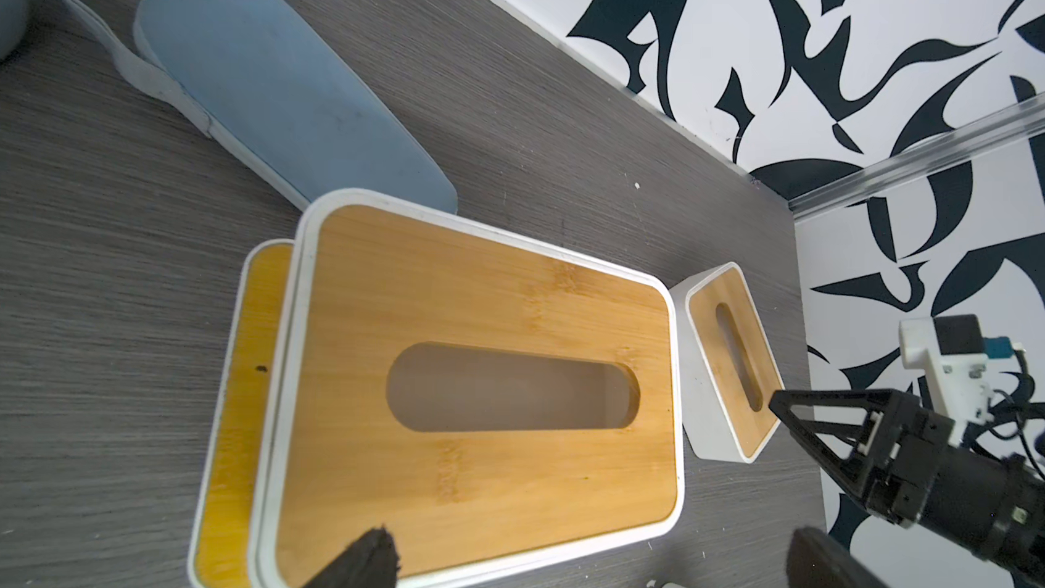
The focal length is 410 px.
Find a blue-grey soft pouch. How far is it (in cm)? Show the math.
Position in the image: (289, 85)
Edge pixels: (206, 136), (297, 13)
Span in the image = √((297 − 206)² + (136 − 13)²) = 153 px
True span ≈ 8.5 cm
Depth = focal length × true span ÷ span in the image = 410 × 8.5 ÷ 153 = 22.8 cm
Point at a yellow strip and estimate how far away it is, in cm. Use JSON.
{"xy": [237, 413], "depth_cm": 15.8}
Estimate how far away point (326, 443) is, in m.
0.125
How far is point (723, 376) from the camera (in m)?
0.419
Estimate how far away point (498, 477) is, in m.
0.157
